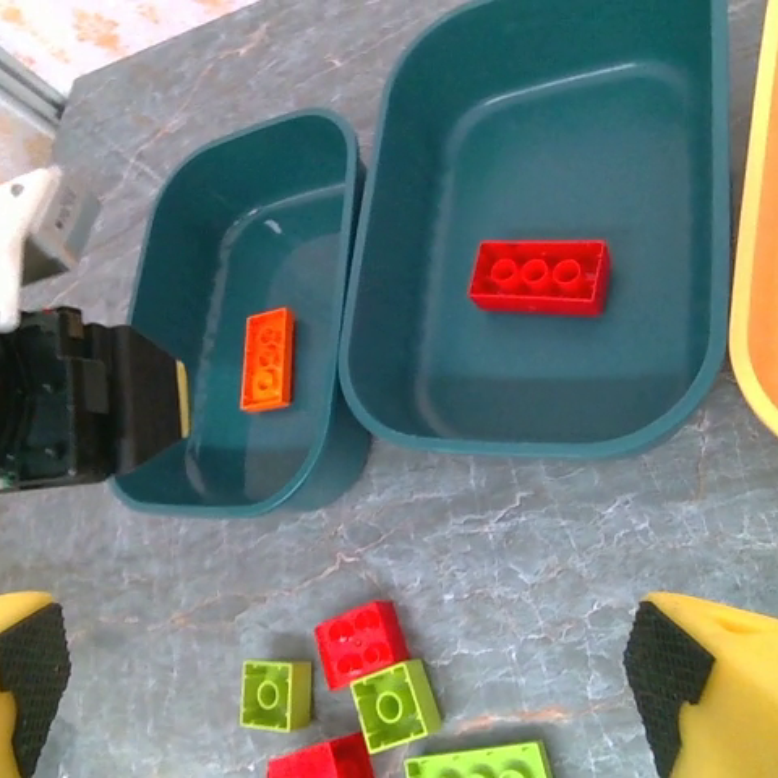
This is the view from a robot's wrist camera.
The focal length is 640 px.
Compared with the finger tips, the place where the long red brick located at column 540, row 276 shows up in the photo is higher.
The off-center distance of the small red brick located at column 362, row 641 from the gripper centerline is 0.9 cm to the right.
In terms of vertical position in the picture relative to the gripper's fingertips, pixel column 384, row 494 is further up.
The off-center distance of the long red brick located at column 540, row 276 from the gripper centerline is 9.9 cm to the right.
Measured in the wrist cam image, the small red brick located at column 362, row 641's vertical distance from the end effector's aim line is 17.8 cm down.
